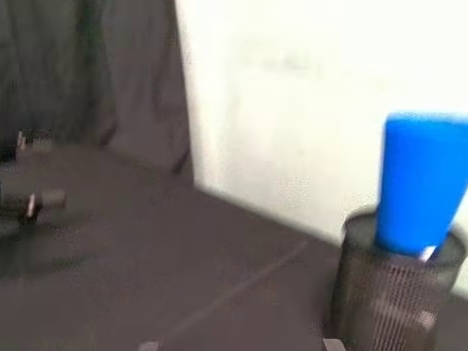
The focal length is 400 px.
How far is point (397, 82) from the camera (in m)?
0.615
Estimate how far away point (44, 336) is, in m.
0.326
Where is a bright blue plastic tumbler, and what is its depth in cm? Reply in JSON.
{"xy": [432, 155], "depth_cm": 23.1}
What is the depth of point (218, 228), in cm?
50.0
